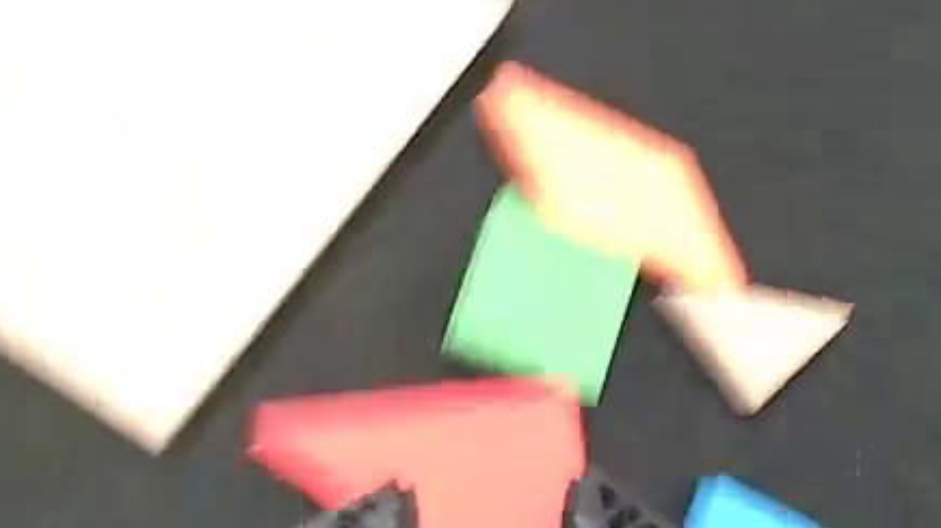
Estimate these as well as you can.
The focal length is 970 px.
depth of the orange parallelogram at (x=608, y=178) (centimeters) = 21.2
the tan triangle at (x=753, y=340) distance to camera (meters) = 0.221
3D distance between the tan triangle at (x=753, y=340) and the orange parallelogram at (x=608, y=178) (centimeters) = 4.9
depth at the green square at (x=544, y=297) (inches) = 8.0
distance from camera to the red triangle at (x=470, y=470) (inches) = 7.5
